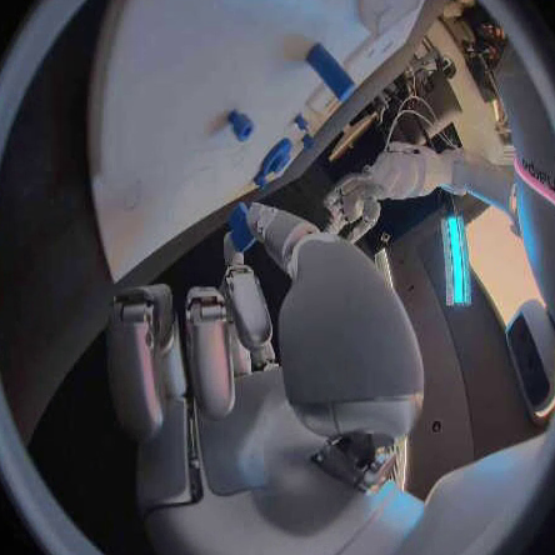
So how far away from us is point 361,188 in this picture?
A. 16cm B. 30cm
-> B.
If I drew a straight line from point 164,151 to point 141,259, how long would it be?
A. 22cm B. 13cm
-> B.
Compared with point 201,205, is point 370,200 closer to the camera?
A. Yes B. No
-> B.
From this vantage point, how far off is point 164,151?
A. 3cm B. 2cm C. 7cm D. 4cm
-> C.
How far away from the viewer does point 191,145 sit?
A. 6cm B. 8cm C. 12cm
-> B.
Camera-to-point 211,98 range?
A. 12cm B. 6cm
-> B.
